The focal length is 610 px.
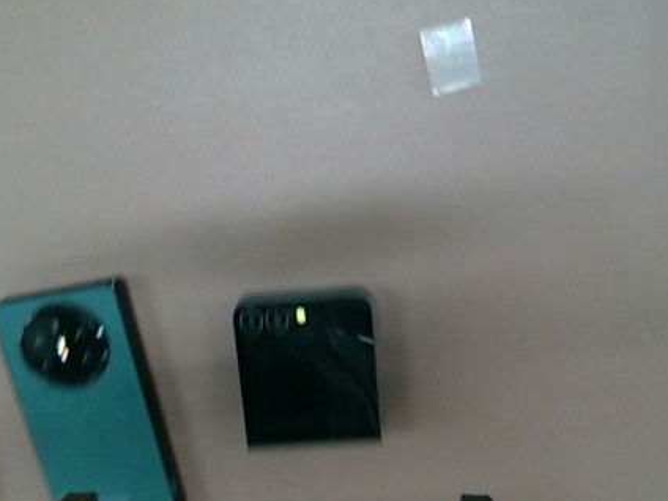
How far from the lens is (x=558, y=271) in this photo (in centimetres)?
31.4

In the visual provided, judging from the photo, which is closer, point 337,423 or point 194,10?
point 194,10

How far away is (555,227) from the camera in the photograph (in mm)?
310

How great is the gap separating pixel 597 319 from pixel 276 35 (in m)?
0.216

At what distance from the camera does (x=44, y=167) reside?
1.004ft

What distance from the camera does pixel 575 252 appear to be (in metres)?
0.313

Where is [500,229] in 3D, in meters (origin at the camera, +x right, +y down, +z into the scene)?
(0.084, -0.010, 0.311)

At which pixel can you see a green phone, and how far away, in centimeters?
(106, 429), 32.2 centimeters

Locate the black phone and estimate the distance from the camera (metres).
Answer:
(306, 367), 0.308 metres

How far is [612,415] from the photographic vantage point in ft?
1.080

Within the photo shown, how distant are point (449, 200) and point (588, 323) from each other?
0.099 metres

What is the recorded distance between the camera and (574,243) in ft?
1.023

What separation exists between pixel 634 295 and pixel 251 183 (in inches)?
8.05

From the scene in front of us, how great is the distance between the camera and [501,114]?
300 mm

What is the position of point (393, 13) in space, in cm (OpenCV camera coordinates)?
(2.8, -11.1, 29.1)

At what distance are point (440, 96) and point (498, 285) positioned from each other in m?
0.100

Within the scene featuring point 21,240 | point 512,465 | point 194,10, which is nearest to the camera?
point 194,10

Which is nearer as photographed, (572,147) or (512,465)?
(572,147)

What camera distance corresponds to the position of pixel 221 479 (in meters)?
0.339
